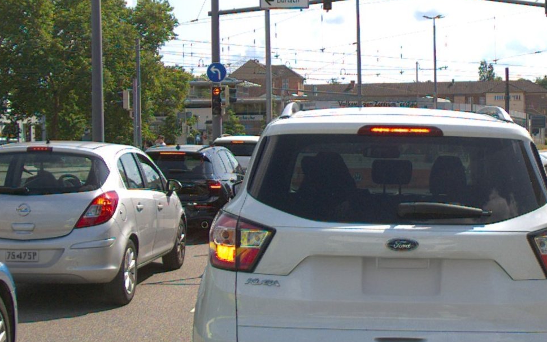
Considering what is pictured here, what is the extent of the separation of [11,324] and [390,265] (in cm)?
276

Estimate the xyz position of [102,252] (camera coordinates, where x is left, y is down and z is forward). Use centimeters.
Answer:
(152, 69, 837)

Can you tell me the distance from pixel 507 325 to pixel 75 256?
5502mm

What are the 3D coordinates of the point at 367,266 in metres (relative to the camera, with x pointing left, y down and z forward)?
(-0.37, 0.36, 3.58)

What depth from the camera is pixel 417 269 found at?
11.7ft

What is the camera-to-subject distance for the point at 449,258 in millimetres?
3514

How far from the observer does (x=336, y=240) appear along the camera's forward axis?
358 centimetres

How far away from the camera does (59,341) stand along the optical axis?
7.35m

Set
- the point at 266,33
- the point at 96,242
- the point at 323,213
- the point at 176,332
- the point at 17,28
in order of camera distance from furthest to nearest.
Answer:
the point at 17,28 > the point at 266,33 > the point at 96,242 > the point at 176,332 > the point at 323,213

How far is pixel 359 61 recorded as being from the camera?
76.0 metres

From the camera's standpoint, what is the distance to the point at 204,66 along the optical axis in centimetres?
2778

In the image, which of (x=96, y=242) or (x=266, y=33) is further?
(x=266, y=33)

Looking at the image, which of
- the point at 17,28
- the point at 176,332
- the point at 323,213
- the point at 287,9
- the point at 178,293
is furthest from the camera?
the point at 17,28

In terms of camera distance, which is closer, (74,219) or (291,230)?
(291,230)

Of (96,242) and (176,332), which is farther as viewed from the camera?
(96,242)

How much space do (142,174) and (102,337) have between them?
2.49 meters

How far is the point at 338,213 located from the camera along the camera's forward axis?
358 cm

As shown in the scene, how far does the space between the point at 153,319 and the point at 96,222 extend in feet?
3.43

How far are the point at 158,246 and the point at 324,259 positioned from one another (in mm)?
6621

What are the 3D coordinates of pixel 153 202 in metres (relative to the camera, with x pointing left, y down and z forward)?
(1.22, 0.31, 9.55)

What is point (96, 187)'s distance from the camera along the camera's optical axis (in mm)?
8405

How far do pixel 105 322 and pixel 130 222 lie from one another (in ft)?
3.18

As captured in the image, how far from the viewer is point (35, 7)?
261 feet
